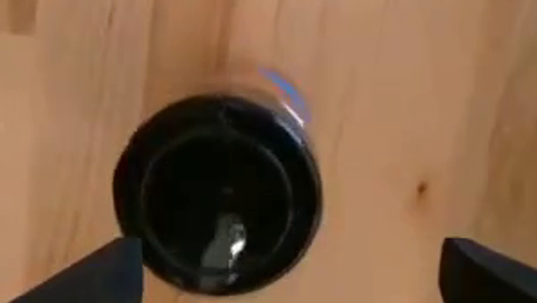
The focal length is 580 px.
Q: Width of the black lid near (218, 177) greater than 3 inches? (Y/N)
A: N
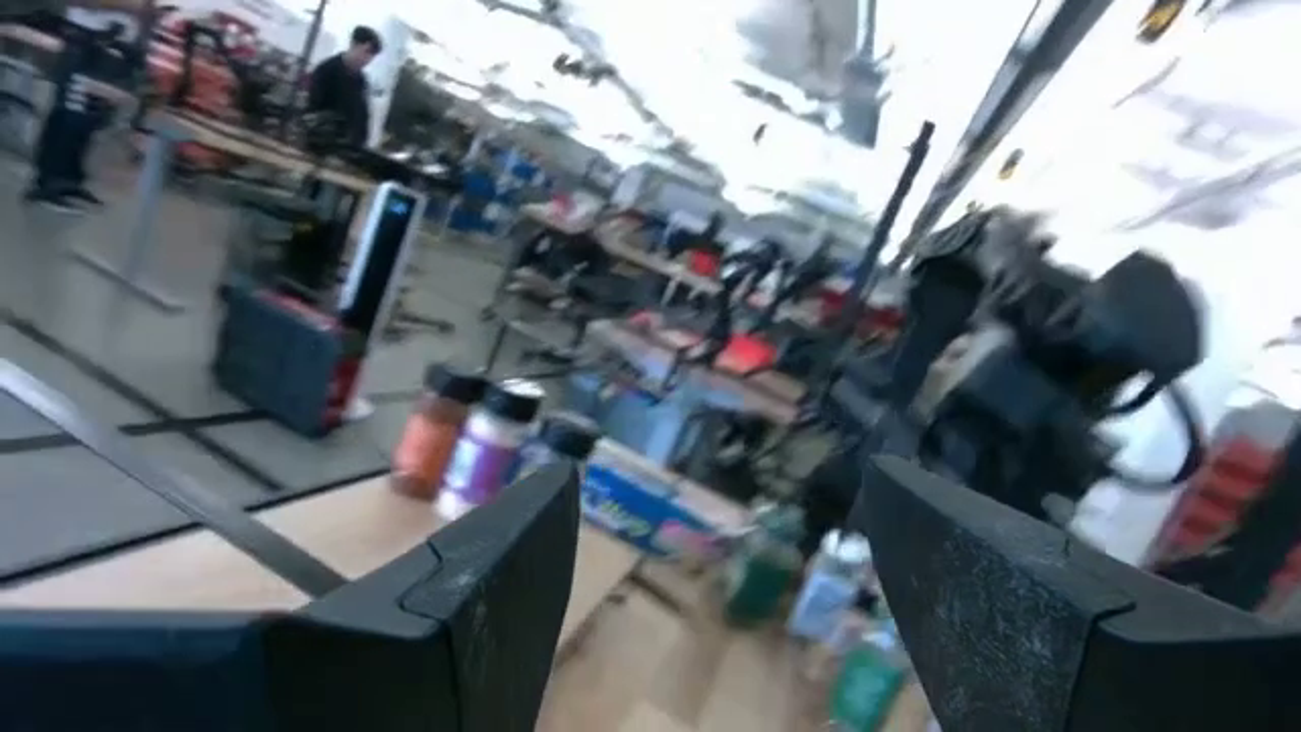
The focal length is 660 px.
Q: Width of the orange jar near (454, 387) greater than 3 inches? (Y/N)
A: N
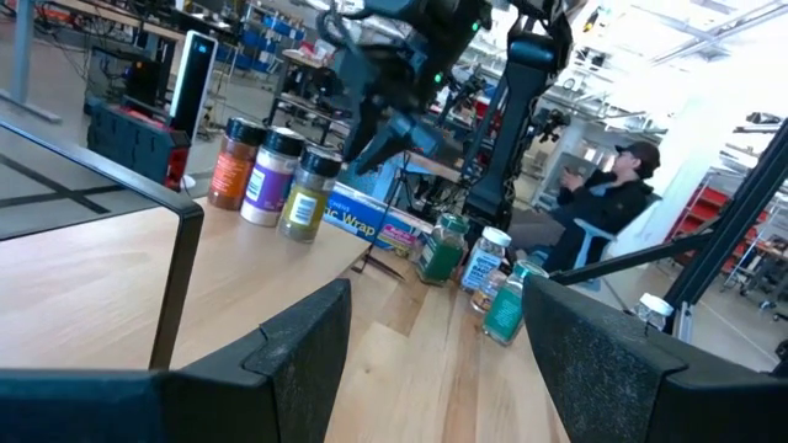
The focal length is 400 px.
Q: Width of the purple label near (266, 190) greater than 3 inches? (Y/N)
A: N
